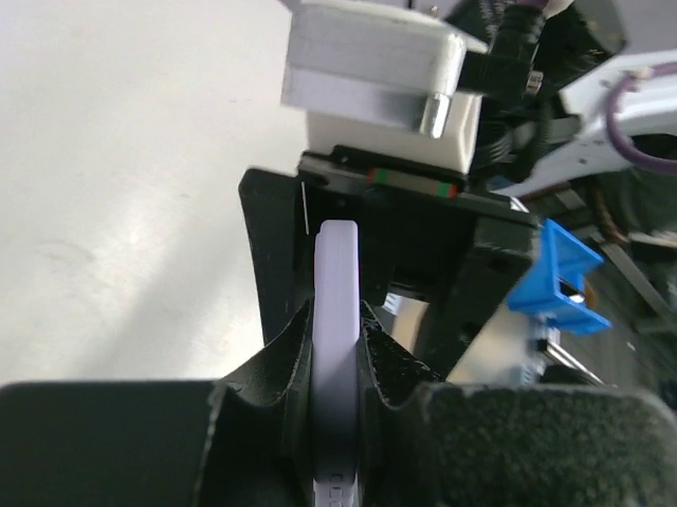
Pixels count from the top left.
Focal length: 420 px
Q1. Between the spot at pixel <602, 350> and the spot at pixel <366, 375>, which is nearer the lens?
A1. spot at pixel <366, 375>

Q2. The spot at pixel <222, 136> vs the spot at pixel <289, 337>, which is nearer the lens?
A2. spot at pixel <289, 337>

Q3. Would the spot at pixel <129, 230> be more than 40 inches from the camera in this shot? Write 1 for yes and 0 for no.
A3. 0

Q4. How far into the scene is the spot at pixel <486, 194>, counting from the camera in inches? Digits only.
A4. 6

